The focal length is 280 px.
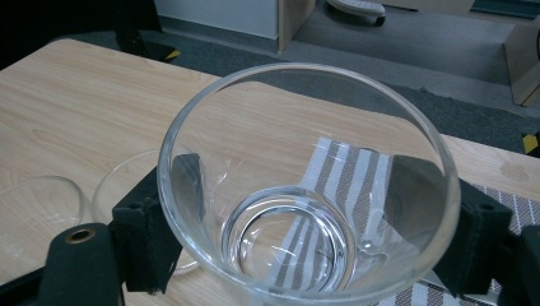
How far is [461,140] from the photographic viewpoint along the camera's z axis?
1.034 ft

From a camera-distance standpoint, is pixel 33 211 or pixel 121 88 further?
pixel 121 88

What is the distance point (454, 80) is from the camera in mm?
1325

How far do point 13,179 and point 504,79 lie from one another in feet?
5.868

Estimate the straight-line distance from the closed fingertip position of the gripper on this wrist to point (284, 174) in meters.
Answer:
0.031

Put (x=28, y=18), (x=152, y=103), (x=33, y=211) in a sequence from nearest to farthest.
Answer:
(x=33, y=211) → (x=152, y=103) → (x=28, y=18)

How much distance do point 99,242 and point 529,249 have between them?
93 mm

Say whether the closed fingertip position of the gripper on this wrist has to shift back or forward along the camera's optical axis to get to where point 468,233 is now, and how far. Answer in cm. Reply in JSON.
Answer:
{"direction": "back", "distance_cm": 4.5}

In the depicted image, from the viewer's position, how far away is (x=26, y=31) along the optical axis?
124.7 centimetres

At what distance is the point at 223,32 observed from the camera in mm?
1579

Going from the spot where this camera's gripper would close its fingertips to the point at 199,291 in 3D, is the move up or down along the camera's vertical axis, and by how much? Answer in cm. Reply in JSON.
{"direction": "down", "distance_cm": 10.2}

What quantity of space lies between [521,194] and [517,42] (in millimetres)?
1606

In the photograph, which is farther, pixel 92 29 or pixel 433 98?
pixel 92 29

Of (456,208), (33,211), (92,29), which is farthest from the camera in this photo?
(92,29)

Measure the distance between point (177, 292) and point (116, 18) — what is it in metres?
1.492

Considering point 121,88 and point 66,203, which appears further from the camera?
point 121,88

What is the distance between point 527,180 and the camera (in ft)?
0.920

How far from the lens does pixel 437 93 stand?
4.156ft

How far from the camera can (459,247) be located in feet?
0.233

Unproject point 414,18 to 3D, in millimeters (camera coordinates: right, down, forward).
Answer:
(916, -846, 1718)

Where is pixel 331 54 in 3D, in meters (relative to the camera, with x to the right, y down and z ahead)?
(0.342, -0.537, 1.491)

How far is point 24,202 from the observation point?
0.641ft

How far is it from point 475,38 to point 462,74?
0.389 metres

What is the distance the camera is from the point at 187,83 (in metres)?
0.393

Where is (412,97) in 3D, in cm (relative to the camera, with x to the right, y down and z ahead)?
(65.5, -25.5, 125.5)

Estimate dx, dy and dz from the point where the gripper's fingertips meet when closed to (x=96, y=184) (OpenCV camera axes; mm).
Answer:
(-189, 24, 175)

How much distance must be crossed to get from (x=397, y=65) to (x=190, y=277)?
4.901 feet
